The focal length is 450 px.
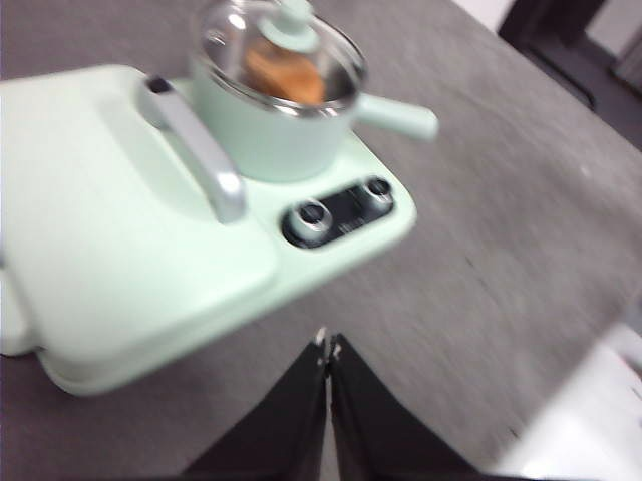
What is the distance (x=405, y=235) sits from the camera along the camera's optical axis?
52.3cm

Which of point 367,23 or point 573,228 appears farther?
point 367,23

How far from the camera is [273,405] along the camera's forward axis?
3.38 inches

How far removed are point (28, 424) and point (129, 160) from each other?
20.1 cm

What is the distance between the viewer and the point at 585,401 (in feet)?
1.488

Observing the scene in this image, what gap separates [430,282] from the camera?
0.491 m

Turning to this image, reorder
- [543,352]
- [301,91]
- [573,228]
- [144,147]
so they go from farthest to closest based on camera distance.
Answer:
[573,228] > [543,352] > [301,91] > [144,147]

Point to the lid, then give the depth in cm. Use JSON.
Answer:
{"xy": [292, 30], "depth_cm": 37.7}

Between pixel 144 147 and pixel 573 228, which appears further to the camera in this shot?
pixel 573 228

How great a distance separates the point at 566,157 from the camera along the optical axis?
0.724 meters

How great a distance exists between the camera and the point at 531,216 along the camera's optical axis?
0.610 meters

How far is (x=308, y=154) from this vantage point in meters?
0.410

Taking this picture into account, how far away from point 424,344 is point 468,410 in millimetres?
69

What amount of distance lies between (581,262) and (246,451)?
611mm

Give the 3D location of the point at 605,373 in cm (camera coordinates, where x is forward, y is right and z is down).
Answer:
(48.3, 29.2, 14.0)

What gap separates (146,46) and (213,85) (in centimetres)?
28.5

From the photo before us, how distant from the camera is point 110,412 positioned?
33.2 centimetres

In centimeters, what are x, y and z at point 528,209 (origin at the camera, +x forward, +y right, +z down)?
(61.7, 26.9, -4.2)
